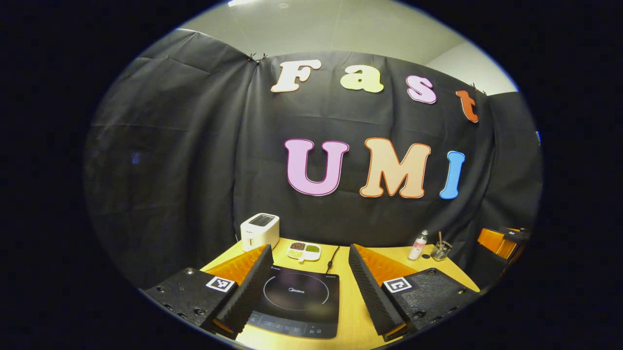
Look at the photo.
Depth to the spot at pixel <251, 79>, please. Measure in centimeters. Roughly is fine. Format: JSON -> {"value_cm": 75}
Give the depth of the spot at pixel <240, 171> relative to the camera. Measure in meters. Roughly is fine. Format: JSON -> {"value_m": 0.78}
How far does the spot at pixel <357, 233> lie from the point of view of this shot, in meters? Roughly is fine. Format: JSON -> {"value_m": 0.70}
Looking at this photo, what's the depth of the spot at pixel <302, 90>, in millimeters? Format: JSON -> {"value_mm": 700}
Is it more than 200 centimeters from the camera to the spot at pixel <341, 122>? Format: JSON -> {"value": false}
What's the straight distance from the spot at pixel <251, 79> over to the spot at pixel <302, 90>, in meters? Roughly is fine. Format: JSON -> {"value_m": 0.40}
